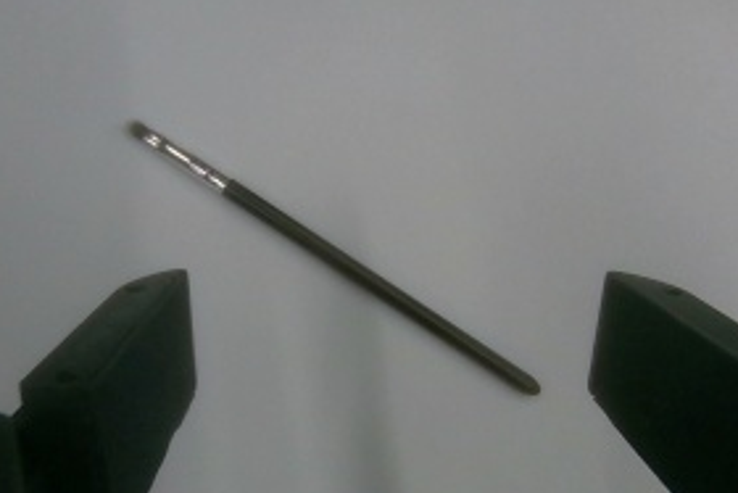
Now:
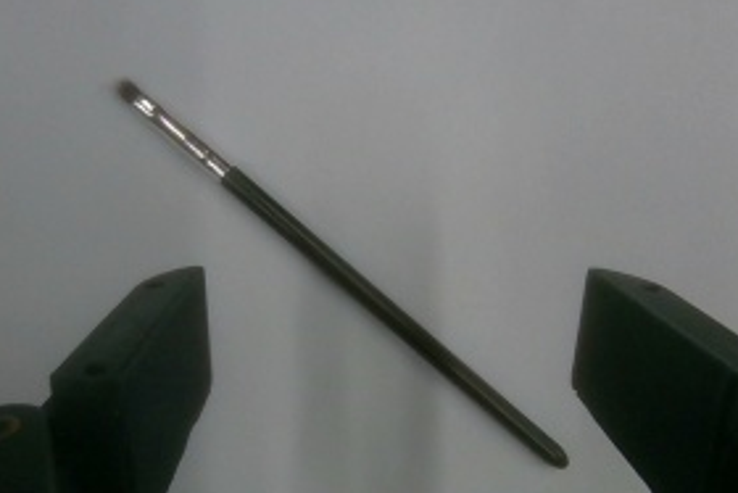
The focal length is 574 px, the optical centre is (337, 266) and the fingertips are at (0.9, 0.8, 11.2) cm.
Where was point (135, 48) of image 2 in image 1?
[143, 93]
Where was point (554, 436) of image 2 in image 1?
[528, 370]
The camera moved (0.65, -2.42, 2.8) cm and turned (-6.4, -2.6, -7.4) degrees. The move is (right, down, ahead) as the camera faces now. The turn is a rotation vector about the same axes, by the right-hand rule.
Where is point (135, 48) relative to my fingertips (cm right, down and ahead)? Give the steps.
Same point in image 1: (143, 93)
Lens distortion: small
Corrected for the turn = (143, 93) rotated by (6.4, 2.6, 7.4) degrees = (192, 0)
Shift in x = 192 - 135 = 57 px
Pixels from centre = 192 - 337 = -145 px
Depth = (focal length * move right - pixels from centre * move ahead) / shift = (574 * 0.65 - (-145) * 2.8) / 57 = (373.1 - (-406)) / 57 = 779.1 / 57 = 13.7 cm
Right of the camera = (x - centre x) * depth / focal length = (135 - 337) * 13.7 / 574 = -4.8 cm
Down from the camera = (y - centre y) * depth / focal length = (48 - 266) * 13.7 / 574 = -5.2 cm
From the fingertips = (right, down, depth) - fingertips = (-4.8, -5.2, 13.7) - (0.9, 0.8, 11.2) = (-5.7, -6.0, 2.5) cm
Between the fingers? no
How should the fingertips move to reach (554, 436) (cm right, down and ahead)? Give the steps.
Same point in image 1: (528, 370)
Lens distortion: small
Corrected for the turn = (528, 370) rotated by (6.4, 2.6, 7.4) degrees = (543, 331)
Shift in y = 331 - 436 = -105 px
Pixels from centre = 331 - 266 = 65 px
Depth = (focal length * move down - pixels from centre * move ahead) / shift = (574 * (-2.42) - 65 * 2.8) / (-105) = (-1389.08 - 182) / (-105) = -1571.08 / (-105) = 15.0 cm
Right of the camera = (x - centre x) * depth / focal length = (554 - 337) * 15.0 / 574 = 5.7 cm
Down from the camera = (y - centre y) * depth / focal length = (436 - 266) * 15.0 / 574 = 4.4 cm
From the fingertips = (right, down, depth) - fingertips = (5.7, 4.4, 15.0) - (0.9, 0.8, 11.2) = (4.8, 3.6, 3.8) cm
Between the fingers? no
